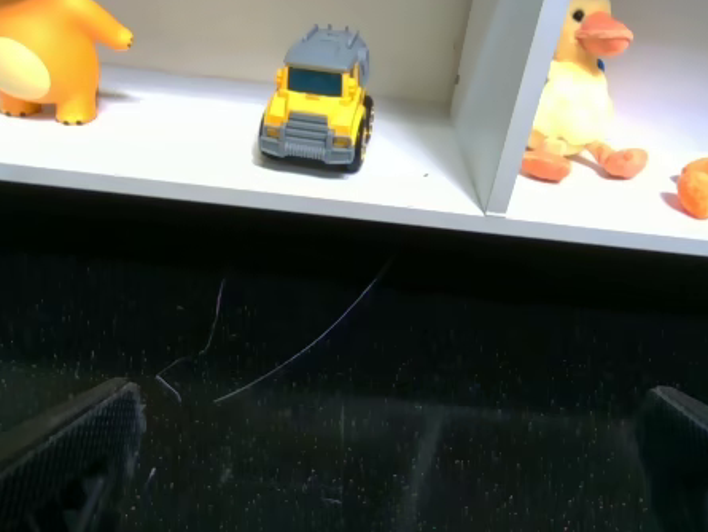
Query: Now find how far the yellow plush duck at <584, 83> is from the surface at <600, 489>. Report lengths in meters. Number only.
Result: 0.253
Query: Are the camera and the surface at <77, 456> separated by more than 0.13m?
Result: no
Query: camera to the yellow plush duck at <584, 83> distance pls
Report lengths in meters. Number only.
Result: 0.345
Query: camera-to-surface at <479, 15> minus camera-to-surface at <600, 489> (meters)? Number only.
Result: 0.108
